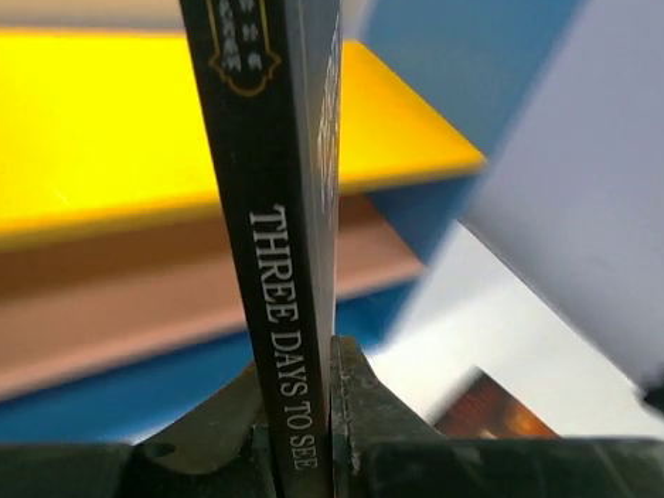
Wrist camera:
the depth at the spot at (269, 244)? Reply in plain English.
The camera is 66 millimeters from the spot at (269, 244).

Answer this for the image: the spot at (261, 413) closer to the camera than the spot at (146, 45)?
yep

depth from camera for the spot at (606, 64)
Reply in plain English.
I'd say 710 millimeters.

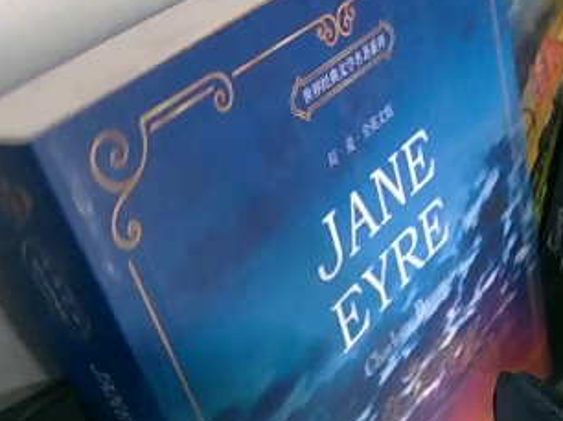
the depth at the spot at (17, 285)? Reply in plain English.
The camera is 127 millimeters from the spot at (17, 285).

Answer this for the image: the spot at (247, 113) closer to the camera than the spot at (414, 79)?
yep

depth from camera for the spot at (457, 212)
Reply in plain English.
I'd say 186 millimeters.

